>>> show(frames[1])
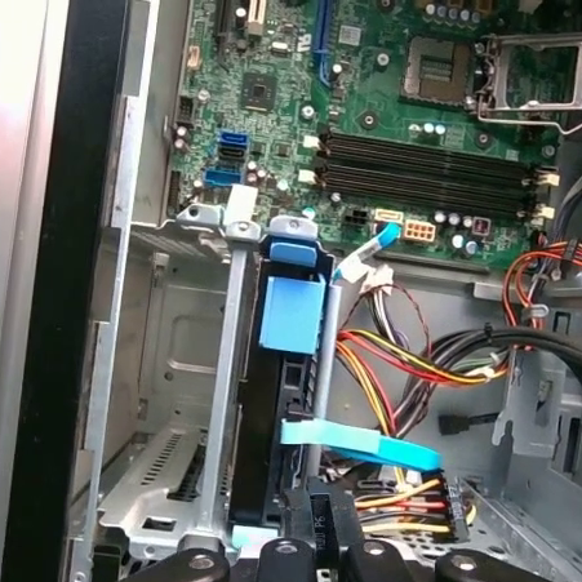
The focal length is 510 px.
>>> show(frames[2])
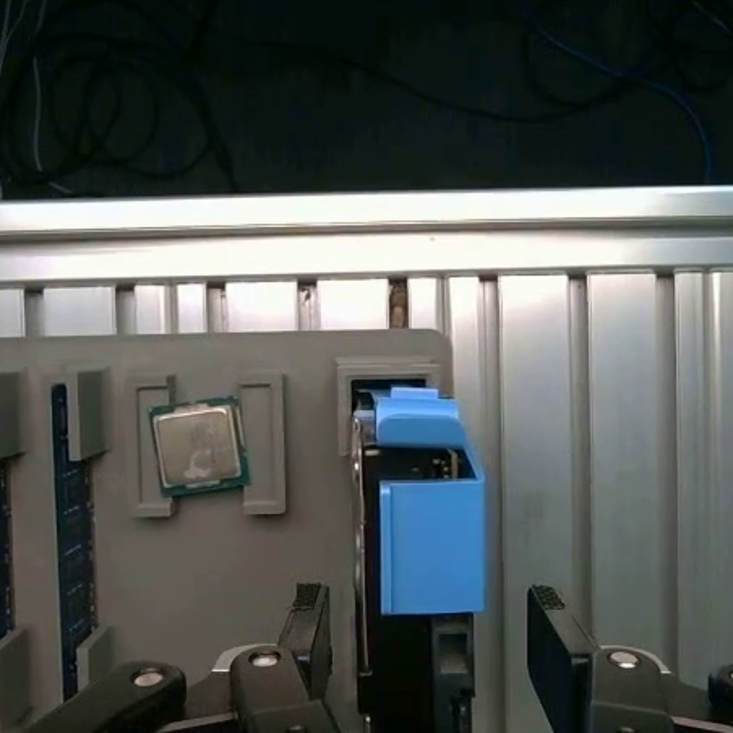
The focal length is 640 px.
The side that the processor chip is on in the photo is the left.
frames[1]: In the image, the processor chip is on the right.
